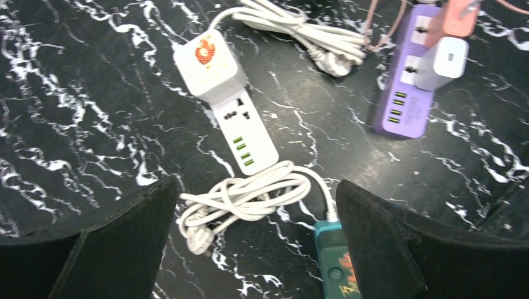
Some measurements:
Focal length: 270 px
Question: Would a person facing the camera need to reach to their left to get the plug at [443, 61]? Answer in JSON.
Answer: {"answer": "yes"}

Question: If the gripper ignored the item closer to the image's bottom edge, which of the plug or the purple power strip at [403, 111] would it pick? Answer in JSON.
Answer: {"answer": "the plug"}

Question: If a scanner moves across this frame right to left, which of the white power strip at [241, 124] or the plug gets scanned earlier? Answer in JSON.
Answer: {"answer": "the plug"}

